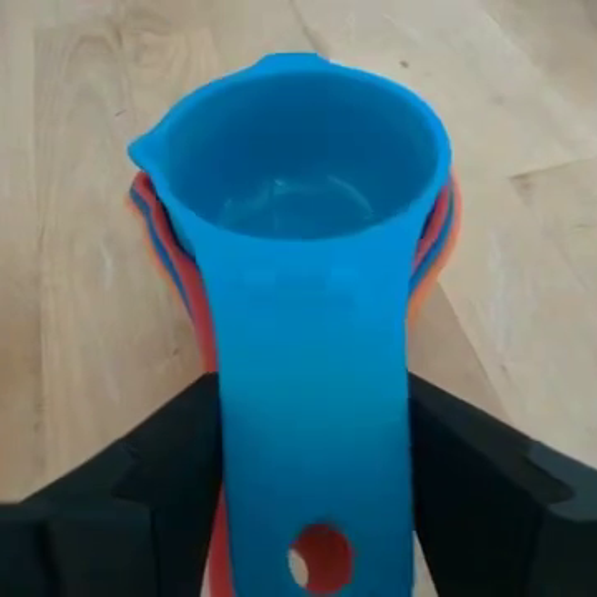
A helper must lay a rope straight from the camera to one object. Which requires the shortest rope, the stacked handles located at column 309, row 481 or the light blue measuring cup located at column 289, row 183? The stacked handles.
If the light blue measuring cup located at column 289, row 183 were perfectly sharp in this shot, would any blur on the stacked handles located at column 309, row 481 come from it being behind the focus or in front of the focus? In front of the focus.
